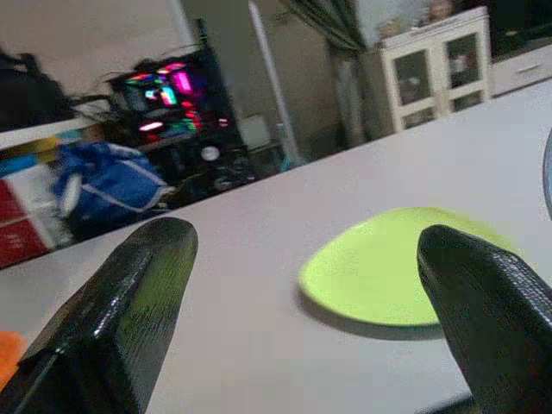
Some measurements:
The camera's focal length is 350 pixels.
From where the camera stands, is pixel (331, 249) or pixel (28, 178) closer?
pixel (331, 249)
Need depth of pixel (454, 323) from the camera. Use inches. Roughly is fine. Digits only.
3
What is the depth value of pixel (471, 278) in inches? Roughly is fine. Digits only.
3
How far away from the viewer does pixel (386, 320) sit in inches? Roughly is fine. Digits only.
12
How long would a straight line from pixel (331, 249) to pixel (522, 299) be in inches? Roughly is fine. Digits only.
15
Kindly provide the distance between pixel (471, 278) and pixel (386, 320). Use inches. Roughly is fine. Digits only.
10
